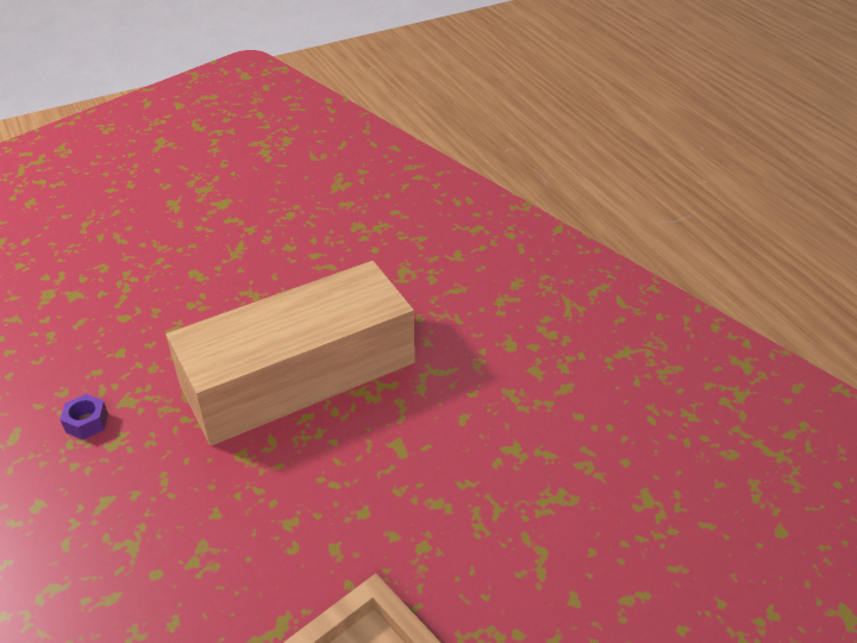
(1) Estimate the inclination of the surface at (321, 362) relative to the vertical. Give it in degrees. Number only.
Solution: 0
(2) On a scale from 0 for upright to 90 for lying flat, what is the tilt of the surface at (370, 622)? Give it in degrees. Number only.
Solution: 89
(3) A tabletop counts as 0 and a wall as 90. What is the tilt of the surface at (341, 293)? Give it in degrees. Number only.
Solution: 0
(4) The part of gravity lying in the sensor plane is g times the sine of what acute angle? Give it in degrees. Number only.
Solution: 47
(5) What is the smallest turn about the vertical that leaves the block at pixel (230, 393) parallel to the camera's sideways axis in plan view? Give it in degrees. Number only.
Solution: 30
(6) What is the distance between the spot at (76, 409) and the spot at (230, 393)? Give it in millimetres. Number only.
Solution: 73
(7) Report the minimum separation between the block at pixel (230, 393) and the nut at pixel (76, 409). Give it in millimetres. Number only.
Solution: 32
